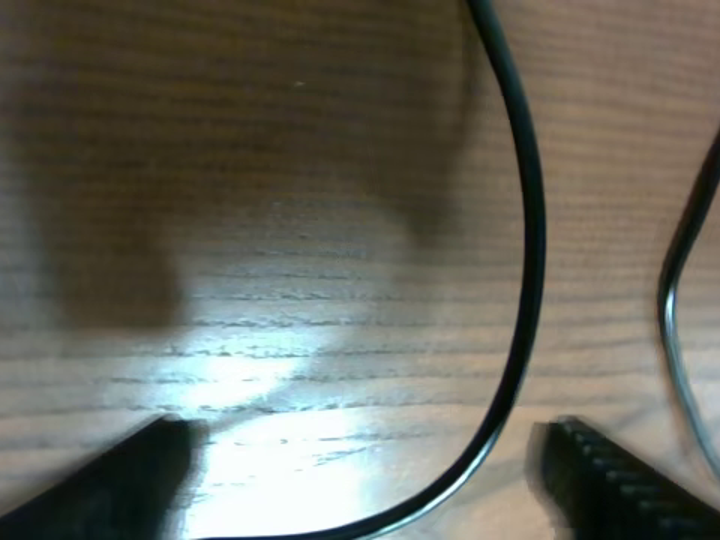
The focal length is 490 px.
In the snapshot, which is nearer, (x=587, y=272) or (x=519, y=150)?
(x=519, y=150)

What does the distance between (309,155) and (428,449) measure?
95 mm

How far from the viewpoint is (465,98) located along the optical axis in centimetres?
12.2

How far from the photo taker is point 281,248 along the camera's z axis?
11.9 cm

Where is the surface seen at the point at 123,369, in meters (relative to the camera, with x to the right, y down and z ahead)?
(-0.056, 0.024, 0.116)

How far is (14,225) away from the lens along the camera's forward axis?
0.101 meters

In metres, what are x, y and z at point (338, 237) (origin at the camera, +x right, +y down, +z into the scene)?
(-0.005, -0.008, 0.122)

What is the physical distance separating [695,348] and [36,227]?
20.5 cm

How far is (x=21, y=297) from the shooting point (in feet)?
0.346

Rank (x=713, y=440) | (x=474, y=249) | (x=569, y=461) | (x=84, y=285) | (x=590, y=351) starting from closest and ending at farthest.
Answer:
(x=569, y=461), (x=84, y=285), (x=474, y=249), (x=590, y=351), (x=713, y=440)

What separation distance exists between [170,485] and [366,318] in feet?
0.201

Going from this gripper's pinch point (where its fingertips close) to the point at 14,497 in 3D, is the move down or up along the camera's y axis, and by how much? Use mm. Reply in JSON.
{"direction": "down", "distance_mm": 21}

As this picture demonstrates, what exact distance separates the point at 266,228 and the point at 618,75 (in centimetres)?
10.5

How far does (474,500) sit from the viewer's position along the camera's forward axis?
0.161m

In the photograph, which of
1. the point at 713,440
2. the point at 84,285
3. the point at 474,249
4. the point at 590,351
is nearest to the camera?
the point at 84,285

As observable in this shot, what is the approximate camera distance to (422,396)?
0.470 ft

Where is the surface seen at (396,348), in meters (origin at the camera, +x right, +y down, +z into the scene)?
(0.010, 0.022, 0.136)

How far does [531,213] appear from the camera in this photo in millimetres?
129

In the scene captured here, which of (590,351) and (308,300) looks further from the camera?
(590,351)

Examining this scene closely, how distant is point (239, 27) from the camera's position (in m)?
0.103

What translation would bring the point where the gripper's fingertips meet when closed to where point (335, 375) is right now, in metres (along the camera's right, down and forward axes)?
(-0.008, -0.005, 0.038)

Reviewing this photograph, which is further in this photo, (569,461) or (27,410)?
(27,410)

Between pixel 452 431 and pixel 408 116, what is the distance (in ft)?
0.310

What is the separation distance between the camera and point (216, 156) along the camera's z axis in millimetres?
109

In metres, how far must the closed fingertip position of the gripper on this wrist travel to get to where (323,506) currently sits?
0.062

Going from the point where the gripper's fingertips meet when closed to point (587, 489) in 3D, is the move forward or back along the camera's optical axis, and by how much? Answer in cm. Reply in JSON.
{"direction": "back", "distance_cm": 1.7}

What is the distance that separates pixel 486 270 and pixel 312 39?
7.5 cm
